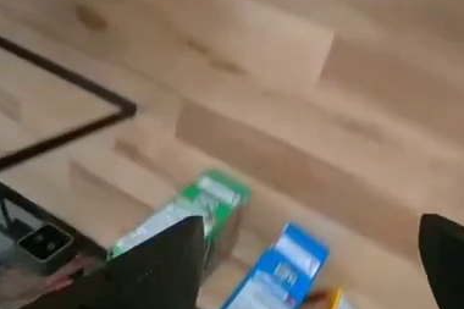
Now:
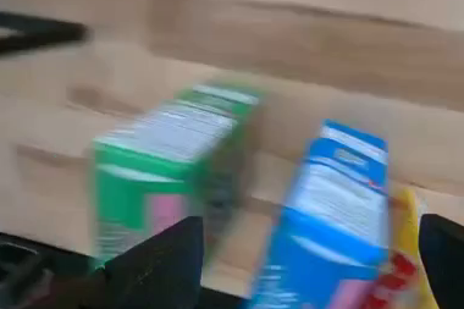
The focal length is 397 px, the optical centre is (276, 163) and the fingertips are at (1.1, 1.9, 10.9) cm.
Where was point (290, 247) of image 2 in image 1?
out of view
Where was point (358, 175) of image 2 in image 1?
[282, 292]
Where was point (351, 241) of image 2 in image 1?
out of view
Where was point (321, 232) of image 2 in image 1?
out of view
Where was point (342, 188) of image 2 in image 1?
[261, 305]
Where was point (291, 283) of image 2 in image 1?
out of view
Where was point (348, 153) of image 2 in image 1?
[287, 267]
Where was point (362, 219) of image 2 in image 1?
out of view
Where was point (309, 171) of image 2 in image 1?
[245, 286]
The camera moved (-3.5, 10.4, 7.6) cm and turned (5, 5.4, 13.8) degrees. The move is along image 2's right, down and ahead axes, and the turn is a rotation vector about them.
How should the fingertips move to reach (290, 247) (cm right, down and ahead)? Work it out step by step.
Match in image 1: out of view, so can't triangulate
Estimated depth ≈ 13.9 cm
Right of the camera = (x - centre x) * depth / focal length = (290 - 276) * 13.9 / 397 = 0.5 cm
Down from the camera = (y - centre y) * depth / focal length = (247 - 163) * 13.9 / 397 = 2.9 cm
Offset = (right, down, depth) - fingertips = (0.5, 2.9, 13.9) - (1.1, 1.9, 10.9) = (-0.6, 1.0, 3.0) cm
Between the fingers? no
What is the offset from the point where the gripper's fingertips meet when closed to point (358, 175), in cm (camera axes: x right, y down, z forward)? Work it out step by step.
Match in image 1: (282, 292)
Lens distortion: small
Corrected for the turn = (282, 292) rotated by (-5, -5.4, -13.8) degrees = (280, 330)
Shift in y = 330 - 175 = 155 px
Pixels from centre = 330 - 163 = 167 px
Depth = (focal length * move down - pixels from centre * move ahead) / shift = (397 * 10.4 - 167 * 7.6) / 155 = (4128.8 - 1269.2) / 155 = 2859.6 / 155 = 18.4 cm
Right of the camera = (x - centre x) * depth / focal length = (358 - 276) * 18.4 / 397 = 3.8 cm
Down from the camera = (y - centre y) * depth / focal length = (175 - 163) * 18.4 / 397 = 0.6 cm
Offset = (right, down, depth) - fingertips = (3.8, 0.6, 18.4) - (1.1, 1.9, 10.9) = (2.7, -1.3, 7.5) cm
Between the fingers? no
